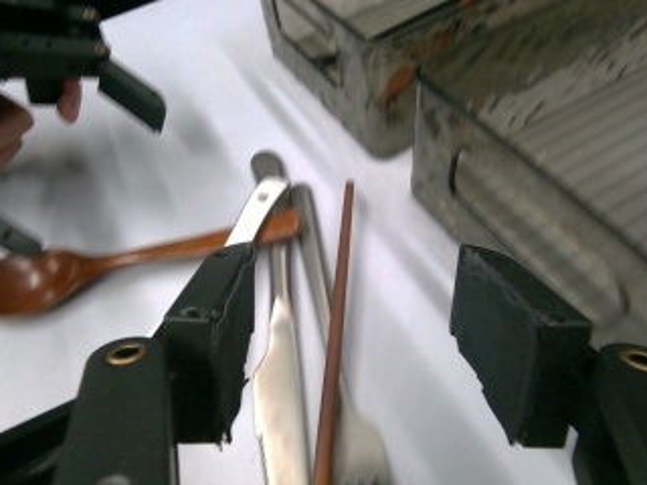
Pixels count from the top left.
farther of pixel (267,261) and pixel (282,449): pixel (267,261)
farther of the knife located at (282,374) and pixel (197,27): pixel (197,27)
farther of pixel (385,395) and pixel (524,362): pixel (385,395)
sensor-to-pixel (429,308) distance: 0.206 meters
est. distance the knife located at (282,374) to pixel (91,324): 0.108 meters
pixel (91,324) distance from lens: 0.224 meters
